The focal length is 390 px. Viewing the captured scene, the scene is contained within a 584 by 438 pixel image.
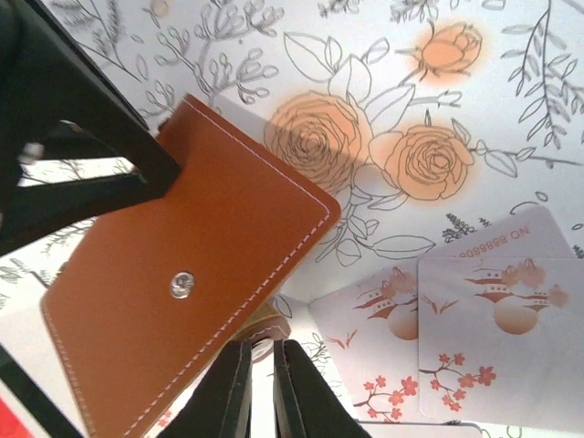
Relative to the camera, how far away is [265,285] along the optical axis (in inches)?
4.57

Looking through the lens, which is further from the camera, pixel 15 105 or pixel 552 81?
pixel 552 81

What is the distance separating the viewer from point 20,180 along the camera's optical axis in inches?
3.20

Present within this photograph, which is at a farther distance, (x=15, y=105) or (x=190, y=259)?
(x=190, y=259)

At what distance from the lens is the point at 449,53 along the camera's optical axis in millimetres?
141

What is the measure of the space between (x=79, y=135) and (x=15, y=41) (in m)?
0.077

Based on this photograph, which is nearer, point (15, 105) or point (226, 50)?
point (15, 105)

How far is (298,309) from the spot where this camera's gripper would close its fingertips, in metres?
0.052

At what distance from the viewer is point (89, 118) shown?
8.7 centimetres

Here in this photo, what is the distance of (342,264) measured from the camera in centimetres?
14.4

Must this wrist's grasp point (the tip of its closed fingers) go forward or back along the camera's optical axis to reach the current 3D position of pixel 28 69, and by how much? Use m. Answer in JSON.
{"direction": "back", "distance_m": 0.029}

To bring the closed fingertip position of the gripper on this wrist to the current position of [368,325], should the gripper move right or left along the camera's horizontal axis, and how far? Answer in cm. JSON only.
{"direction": "right", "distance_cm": 3.3}

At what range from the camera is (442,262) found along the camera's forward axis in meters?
0.137

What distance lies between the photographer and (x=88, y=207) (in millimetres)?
115

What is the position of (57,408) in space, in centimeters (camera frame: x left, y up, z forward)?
(10.3, -8.3, 16.1)

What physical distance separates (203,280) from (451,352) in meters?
0.086

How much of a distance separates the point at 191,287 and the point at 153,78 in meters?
0.093

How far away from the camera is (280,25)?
0.152 m

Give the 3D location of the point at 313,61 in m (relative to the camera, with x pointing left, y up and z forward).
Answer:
(-0.008, 0.059, 0.149)

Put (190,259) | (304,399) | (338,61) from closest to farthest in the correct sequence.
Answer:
(304,399)
(190,259)
(338,61)

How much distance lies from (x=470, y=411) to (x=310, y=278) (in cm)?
6.8

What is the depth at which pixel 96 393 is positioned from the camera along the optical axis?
0.397 ft

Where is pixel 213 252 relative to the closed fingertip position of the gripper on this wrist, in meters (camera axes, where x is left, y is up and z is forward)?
(0.020, 0.024, 0.030)

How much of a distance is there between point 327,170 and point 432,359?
2.95 inches

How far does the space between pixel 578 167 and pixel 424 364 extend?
8.1cm

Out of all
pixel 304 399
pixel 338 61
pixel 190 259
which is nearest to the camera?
pixel 304 399

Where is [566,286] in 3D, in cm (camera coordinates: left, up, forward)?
(-8.7, -2.2, 13.0)
